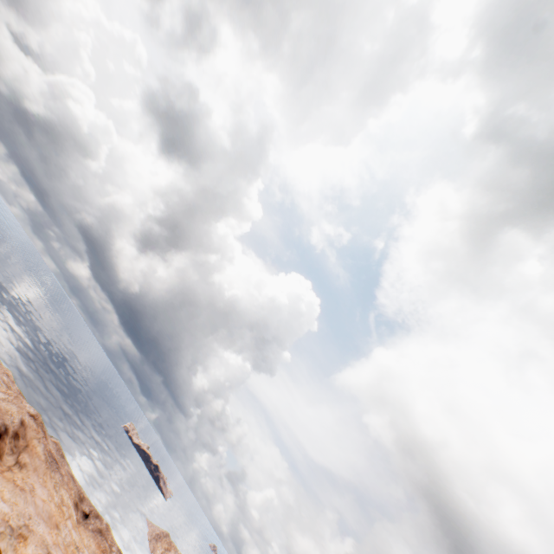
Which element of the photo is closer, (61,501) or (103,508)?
(61,501)

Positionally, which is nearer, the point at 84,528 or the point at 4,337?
the point at 84,528

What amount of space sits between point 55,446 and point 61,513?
980 centimetres

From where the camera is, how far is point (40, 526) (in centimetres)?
2288

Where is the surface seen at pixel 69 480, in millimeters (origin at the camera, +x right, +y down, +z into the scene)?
(-25400, 24976, 33938)

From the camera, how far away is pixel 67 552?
24.9 metres

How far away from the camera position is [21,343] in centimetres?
7988

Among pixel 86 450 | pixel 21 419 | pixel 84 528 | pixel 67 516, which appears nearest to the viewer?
pixel 21 419

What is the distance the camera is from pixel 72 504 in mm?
31625

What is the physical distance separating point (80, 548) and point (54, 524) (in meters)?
4.79

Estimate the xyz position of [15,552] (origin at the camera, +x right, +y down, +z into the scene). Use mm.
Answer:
(-18050, 19004, 19094)

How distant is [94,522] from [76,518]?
17.4ft

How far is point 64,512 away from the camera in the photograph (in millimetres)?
28172

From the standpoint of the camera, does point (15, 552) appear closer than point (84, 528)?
Yes

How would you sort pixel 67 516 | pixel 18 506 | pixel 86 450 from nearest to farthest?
pixel 18 506, pixel 67 516, pixel 86 450

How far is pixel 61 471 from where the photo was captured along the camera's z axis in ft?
104

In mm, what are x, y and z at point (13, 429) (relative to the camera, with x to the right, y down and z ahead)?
(-23165, 13427, 24344)

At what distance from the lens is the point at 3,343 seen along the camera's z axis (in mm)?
68562

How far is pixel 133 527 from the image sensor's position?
260 feet

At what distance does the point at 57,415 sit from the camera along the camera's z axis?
244 ft

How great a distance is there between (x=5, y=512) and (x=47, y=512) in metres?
6.82

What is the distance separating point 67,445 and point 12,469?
60357 millimetres

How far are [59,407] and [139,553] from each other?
4436 centimetres
